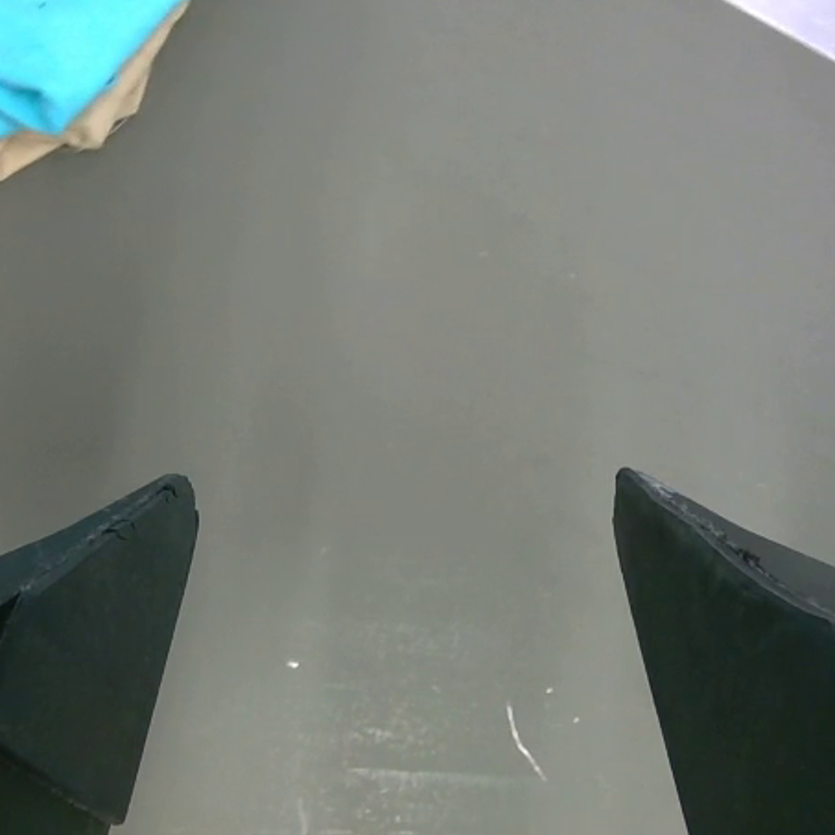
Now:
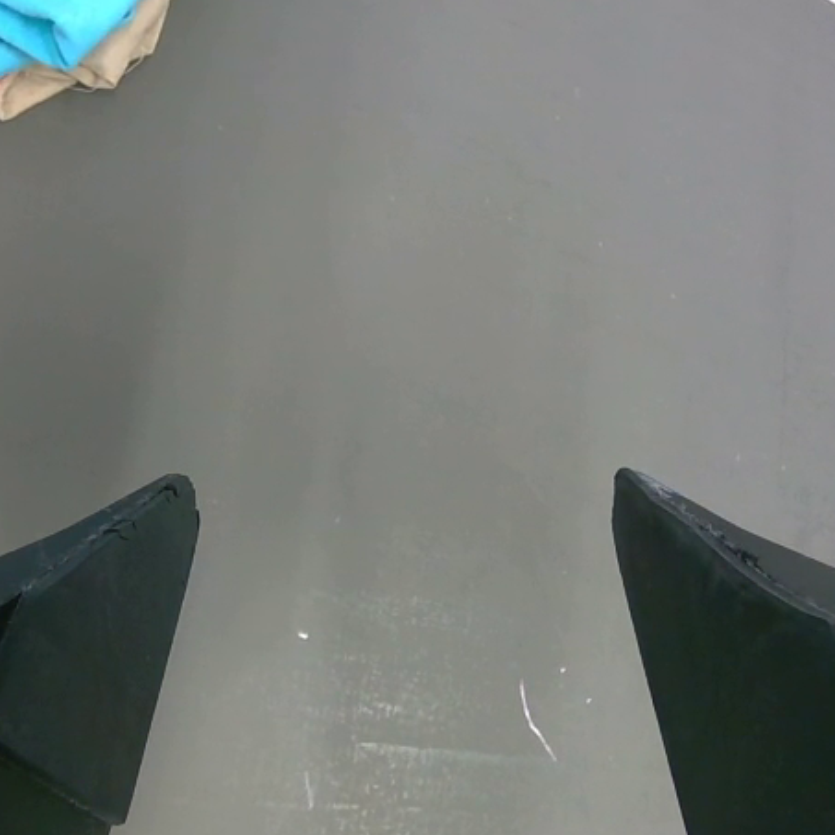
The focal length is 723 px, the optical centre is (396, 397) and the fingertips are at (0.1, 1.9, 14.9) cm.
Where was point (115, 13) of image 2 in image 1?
[99, 81]
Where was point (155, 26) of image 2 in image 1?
[139, 88]
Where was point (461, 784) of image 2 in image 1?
[452, 807]
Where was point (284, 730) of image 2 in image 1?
[277, 757]
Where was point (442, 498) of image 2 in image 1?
[427, 525]
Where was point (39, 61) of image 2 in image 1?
[28, 127]
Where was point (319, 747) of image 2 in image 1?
[312, 773]
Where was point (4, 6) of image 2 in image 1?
out of view
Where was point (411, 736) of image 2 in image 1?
[402, 760]
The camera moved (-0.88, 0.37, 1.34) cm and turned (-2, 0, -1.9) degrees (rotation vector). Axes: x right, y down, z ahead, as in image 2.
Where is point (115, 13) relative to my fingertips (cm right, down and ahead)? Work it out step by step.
Same point in image 1: (99, 81)
Lens distortion: small
With the camera's turn undone = (99, 81) rotated by (2, 0, 1.9) degrees = (105, 41)
Disparity in y = 41 − 13 = 28 px
Pixels from centre = 41 − 397 = -356 px
Depth = (focal length × move down − pixels from centre × move ahead) ÷ disparity = (723 × 0.37 − (-356) × 1.34) ÷ 28 = (267.51 − (-477.04)) ÷ 28 = 744.55 ÷ 28 = 26.6 cm
Right of the camera ≈ -10.5 cm
Down from the camera ≈ -14.3 cm
Offset = (right, down, depth) − fingertips = (-10.5, -14.3, 26.6) − (0.1, 1.9, 14.9) = (-10.6, -16.2, 11.7) cm
Between the fingers? no
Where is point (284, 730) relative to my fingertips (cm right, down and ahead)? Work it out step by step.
Same point in image 1: (277, 757)
Lens distortion: small
With the camera's turn undone = (277, 757) rotated by (2, 0, 1.9) degrees = (268, 722)
Disparity in x = 268 − 284 = -16 px
Pixels from centre = 268 − 396 = -128 px
Depth = (focal length × move right − pixels from centre × move ahead) ÷ disparity = (723 × (-0.88) − (-128) × 1.34) ÷ (-16) = (-636.24 − (-171.52)) ÷ (-16) = -464.72 ÷ (-16) = 29.0 cm
Right of the camera = (x − centre x) × depth ÷ focal length = (284 − 396) × 29.0 ÷ 723 = -4.5 cm
Down from the camera = (y − centre y) × depth ÷ focal length = (730 − 397) × 29.0 ÷ 723 = 13.4 cm
Offset = (right, down, depth) − fingertips = (-4.5, 13.4, 29.0) − (0.1, 1.9, 14.9) = (-4.6, 11.5, 14.1) cm
Between the fingers? no
